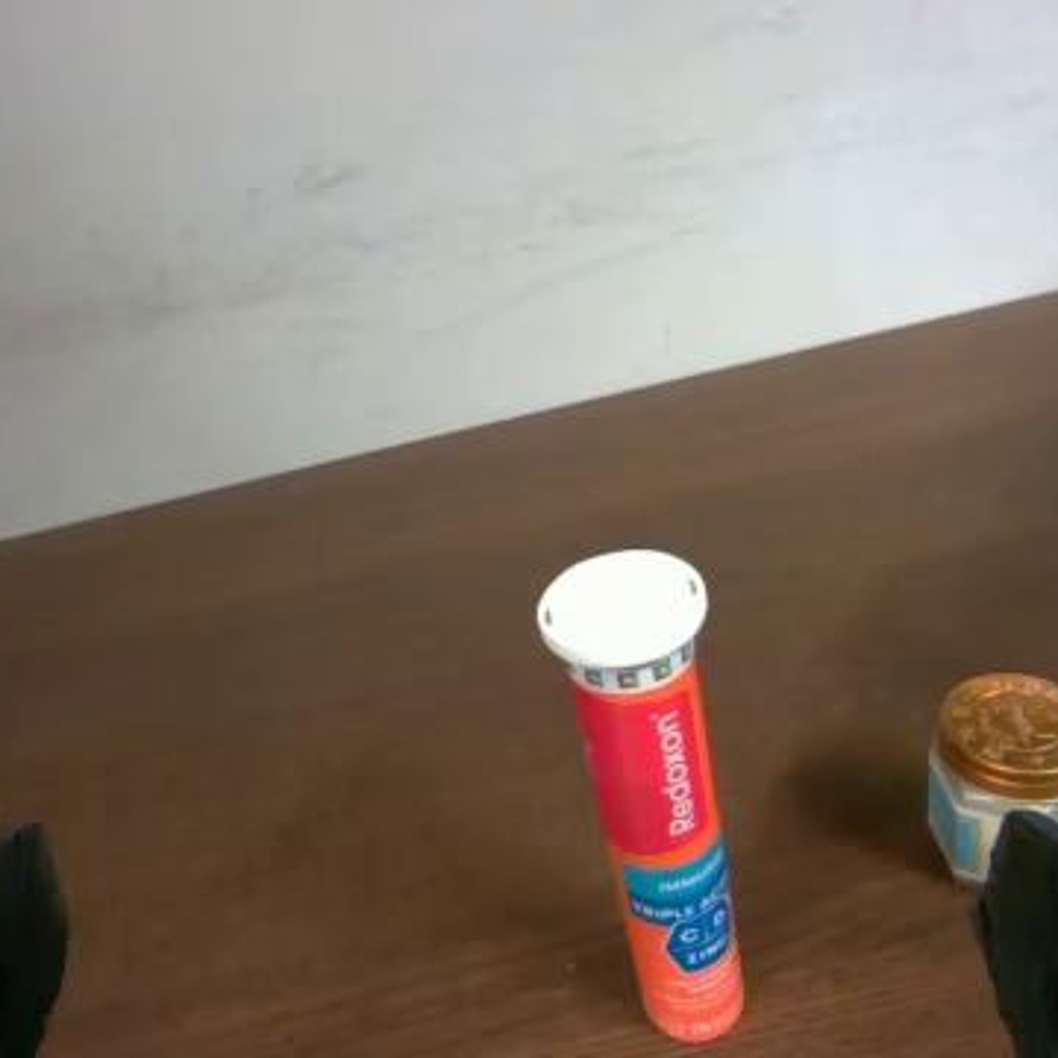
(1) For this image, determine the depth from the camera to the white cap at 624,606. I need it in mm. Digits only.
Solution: 182
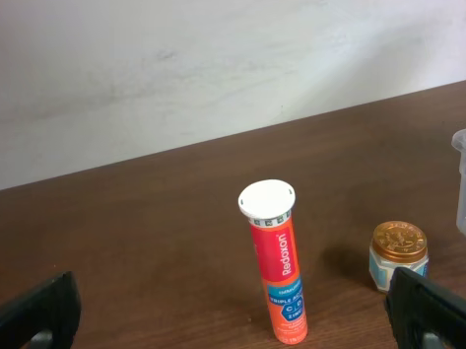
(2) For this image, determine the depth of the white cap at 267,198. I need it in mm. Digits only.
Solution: 182
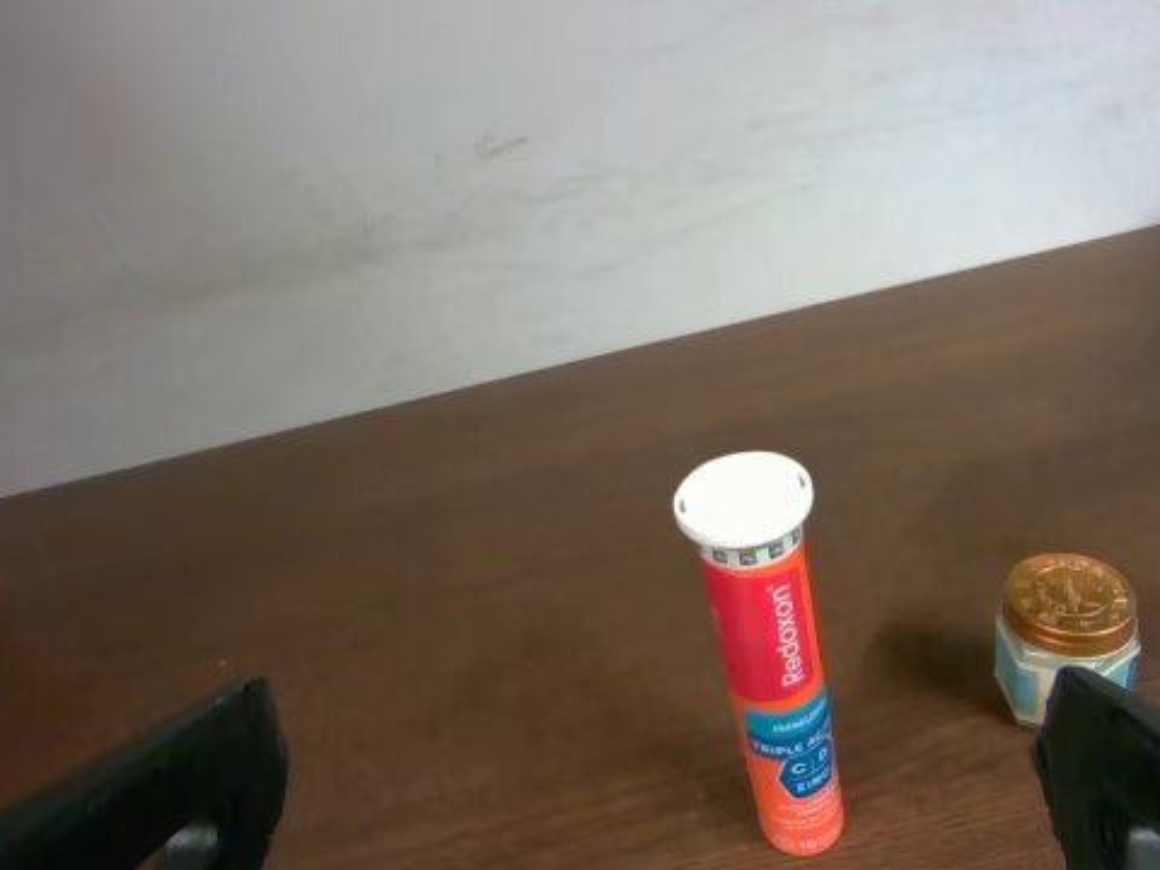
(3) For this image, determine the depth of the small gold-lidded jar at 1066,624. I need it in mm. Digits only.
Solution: 239
